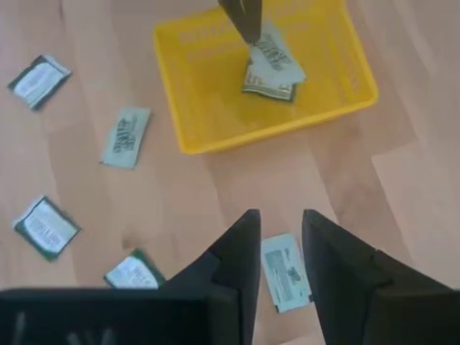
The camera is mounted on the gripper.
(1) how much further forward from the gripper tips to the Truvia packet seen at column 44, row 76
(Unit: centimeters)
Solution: 22.3 cm
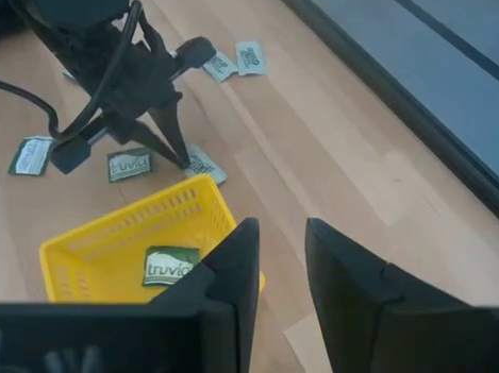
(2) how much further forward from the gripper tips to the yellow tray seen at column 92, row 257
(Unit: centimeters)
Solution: 17.0 cm
